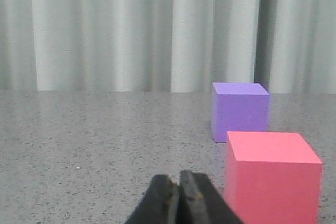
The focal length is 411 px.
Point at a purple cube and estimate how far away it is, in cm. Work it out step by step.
Position in the image: (240, 110)
Endpoints: (212, 112), (268, 112)
Apparent size = 268 - 212 = 56 px
True size ≈ 6.4 cm
Distance = focal length * true size / apparent size = 411 * 6.4 / 56 = 47.0 cm
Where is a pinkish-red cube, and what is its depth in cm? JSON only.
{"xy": [272, 183], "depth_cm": 29.4}
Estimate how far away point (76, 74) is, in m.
0.722
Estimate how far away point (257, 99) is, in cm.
47.1
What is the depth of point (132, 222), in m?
0.085
